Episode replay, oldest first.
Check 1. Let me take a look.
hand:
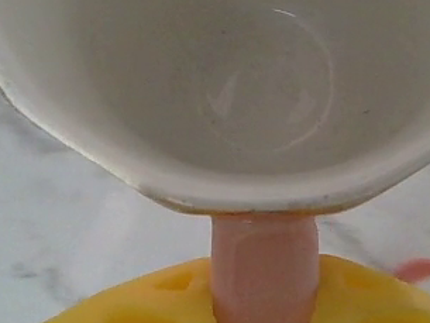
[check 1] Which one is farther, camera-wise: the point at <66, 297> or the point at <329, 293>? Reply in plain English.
The point at <66, 297>, I'd say.
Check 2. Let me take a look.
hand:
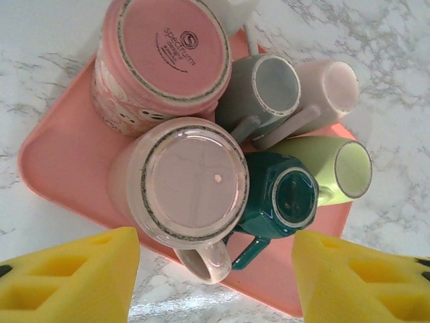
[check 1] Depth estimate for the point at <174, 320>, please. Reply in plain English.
That's 73 mm.
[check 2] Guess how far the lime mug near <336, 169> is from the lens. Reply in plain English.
241 mm, roughly.
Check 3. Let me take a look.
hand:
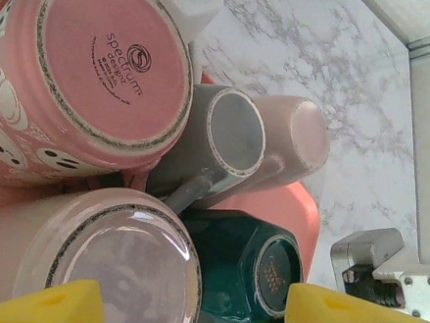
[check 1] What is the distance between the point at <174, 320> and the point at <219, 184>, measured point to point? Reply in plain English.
My estimate is 22 mm.
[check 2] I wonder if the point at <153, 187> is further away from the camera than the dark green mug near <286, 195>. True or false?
False
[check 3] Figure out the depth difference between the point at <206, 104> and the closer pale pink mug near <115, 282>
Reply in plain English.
It's 71 mm deeper.
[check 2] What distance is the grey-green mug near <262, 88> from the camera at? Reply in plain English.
Around 210 mm.
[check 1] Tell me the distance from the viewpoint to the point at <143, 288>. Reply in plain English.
I'd say 81 mm.
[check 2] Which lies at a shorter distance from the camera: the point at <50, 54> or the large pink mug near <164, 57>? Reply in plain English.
The closer one is the large pink mug near <164, 57>.
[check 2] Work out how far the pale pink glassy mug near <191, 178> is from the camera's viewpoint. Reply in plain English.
That's 164 mm.
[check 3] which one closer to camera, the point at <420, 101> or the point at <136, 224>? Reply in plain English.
The point at <136, 224>, by the look of it.
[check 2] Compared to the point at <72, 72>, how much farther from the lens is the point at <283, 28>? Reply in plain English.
The point at <283, 28> sits 122 mm further back.
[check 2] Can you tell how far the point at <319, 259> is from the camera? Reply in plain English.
Roughly 73 mm.
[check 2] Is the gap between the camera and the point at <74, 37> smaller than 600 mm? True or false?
True
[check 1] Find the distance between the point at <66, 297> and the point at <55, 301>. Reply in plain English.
My estimate is 7 mm.
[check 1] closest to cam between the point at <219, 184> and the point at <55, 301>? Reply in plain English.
It's the point at <219, 184>.
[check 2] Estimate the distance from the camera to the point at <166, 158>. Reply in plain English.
Its depth is about 157 mm.
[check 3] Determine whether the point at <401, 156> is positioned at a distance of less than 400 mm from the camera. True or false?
False
